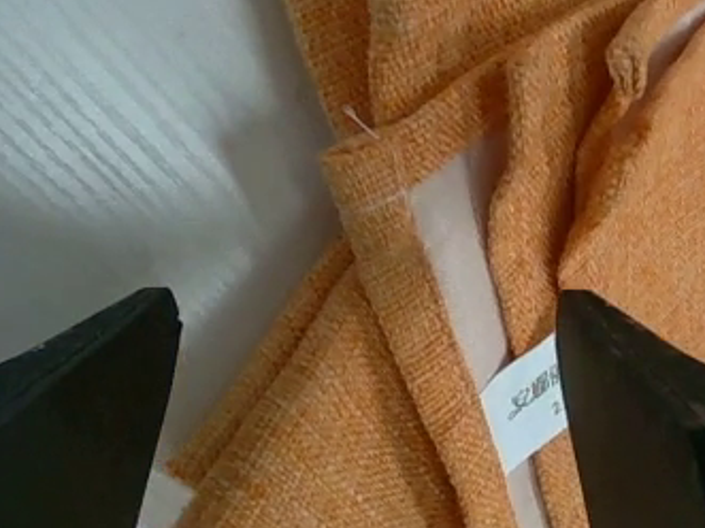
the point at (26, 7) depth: 14 cm
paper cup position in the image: not in this picture
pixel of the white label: (518, 397)
